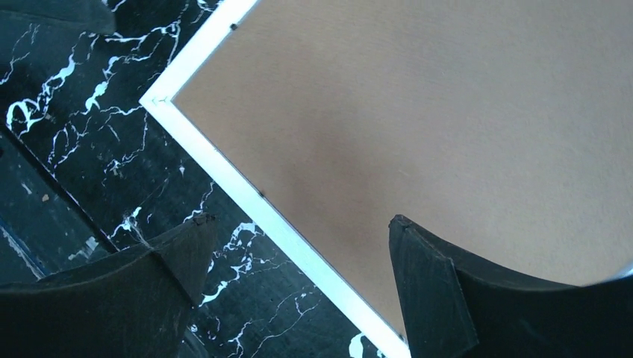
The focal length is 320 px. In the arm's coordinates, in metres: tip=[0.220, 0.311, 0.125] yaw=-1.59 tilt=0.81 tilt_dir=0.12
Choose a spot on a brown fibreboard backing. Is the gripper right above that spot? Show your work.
Brown fibreboard backing: pixel (434, 111)
Where the gripper would land: (323, 197)
Gap right in the picture ≈ 0.078 m
Gap up in the picture ≈ 0.061 m
Picture right, in the arm's axes = (cos(yaw), sin(yaw)) = (cos(-1.59), sin(-1.59)) = (-0.019, -1.000)
Picture up, in the arm's axes = (-sin(yaw), cos(yaw)) = (1.000, -0.019)
Move = gap right × picture right + gap up × picture up = 0.078 × (-0.019, -1.000) + 0.061 × (1.000, -0.019) = (0.060, -0.079) m
New position = tip + move = (0.220, 0.311) + (0.060, -0.079) = (0.280, 0.232) m
Distance to move = √(0.060² + (-0.079)²) = 0.099 m
Lined up (within 0.02 m)? 0.099 ≥ 0.02, so no
